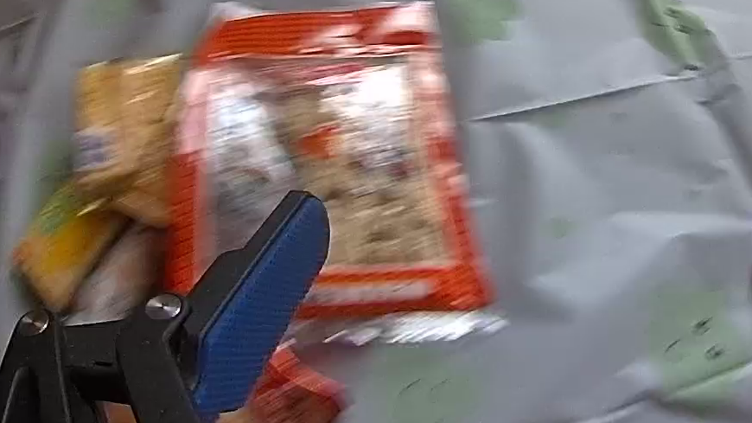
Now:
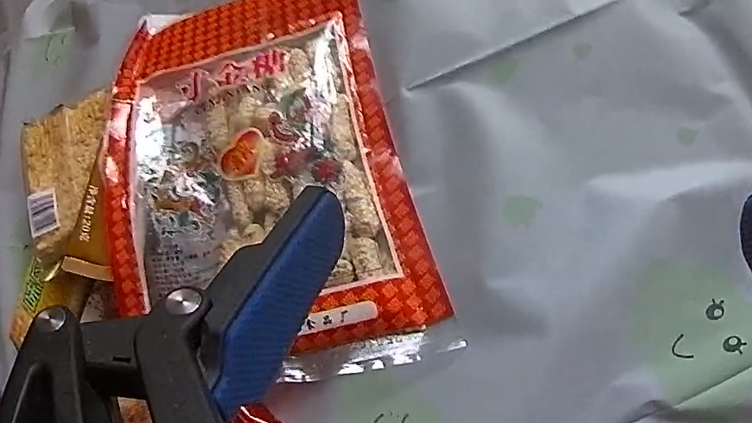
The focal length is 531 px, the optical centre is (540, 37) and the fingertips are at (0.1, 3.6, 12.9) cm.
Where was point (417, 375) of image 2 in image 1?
[458, 348]
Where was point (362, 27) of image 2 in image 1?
[440, 62]
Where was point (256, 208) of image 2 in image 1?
[328, 189]
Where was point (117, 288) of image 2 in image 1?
[168, 235]
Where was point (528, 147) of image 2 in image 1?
[569, 182]
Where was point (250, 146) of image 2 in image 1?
[327, 137]
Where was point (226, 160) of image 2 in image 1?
[302, 144]
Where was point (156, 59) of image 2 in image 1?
[234, 43]
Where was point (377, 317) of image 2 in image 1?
[425, 297]
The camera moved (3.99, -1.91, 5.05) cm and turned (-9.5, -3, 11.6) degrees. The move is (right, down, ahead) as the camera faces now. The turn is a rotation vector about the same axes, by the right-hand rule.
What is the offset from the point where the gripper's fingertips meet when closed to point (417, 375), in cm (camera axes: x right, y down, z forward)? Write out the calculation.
Same point in image 1: (458, 348)
Lens distortion: too large to triangulate
Depth by eye ≈ 14.8 cm
Right of the camera ≈ -4.1 cm
Down from the camera ≈ 11.3 cm
From the fingertips = (right, down, depth) - fingertips = (-4.1, 11.3, 14.8) - (0.1, 3.6, 12.9) = (-4.2, 7.7, 1.9) cm
Would closing now pinch that exact spot? no
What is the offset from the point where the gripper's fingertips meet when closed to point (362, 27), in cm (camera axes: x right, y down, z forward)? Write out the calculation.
Same point in image 1: (440, 62)
Lens distortion: small
Without the rotation = (440, 62) rotated by (9.5, 3, -11.6) degrees = (466, -9)
Parallax in x = 466 - 362 = 104 px
Pixels from centre = 466 - 540 = -74 px
Depth = (focal length × move right - pixels from centre × move ahead) / parallax = (531 × 3.99 - (-74) × 5.05) / 104 = (2118.69 - (-373.7)) / 104 = 2492.39 / 104 = 24.0 cm
Right of the camera ≈ -8.3 cm
Down from the camera ≈ -0.5 cm
From the fingertips = (right, down, depth) - fingertips = (-8.3, -0.5, 24.0) - (0.1, 3.6, 12.9) = (-8.4, -4.1, 11.1) cm
Would closing now pinch that exact spot? no
